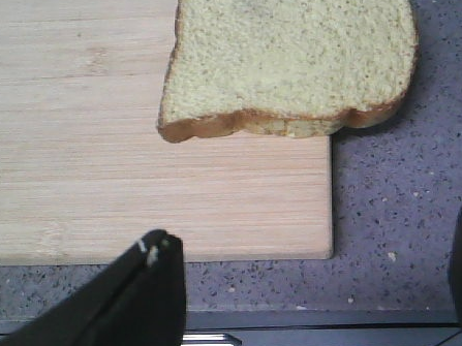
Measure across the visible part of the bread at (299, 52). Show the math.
Actual size ≈ 13.8 cm
Edges: (171, 55), (415, 51)
Apparent size = √((415 − 171)² + (55 − 51)²) = 244 px
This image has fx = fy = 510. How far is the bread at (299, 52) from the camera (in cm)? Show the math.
Depth = focal length × actual size / apparent size = 510 × 13.8 / 244 = 28.8 cm
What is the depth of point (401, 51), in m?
0.283
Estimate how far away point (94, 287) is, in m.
0.087
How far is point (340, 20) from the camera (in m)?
0.295
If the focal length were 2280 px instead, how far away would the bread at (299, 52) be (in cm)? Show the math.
Depth = focal length × actual size / apparent size = 2280 × 13.8 / 244 = 129.0 cm
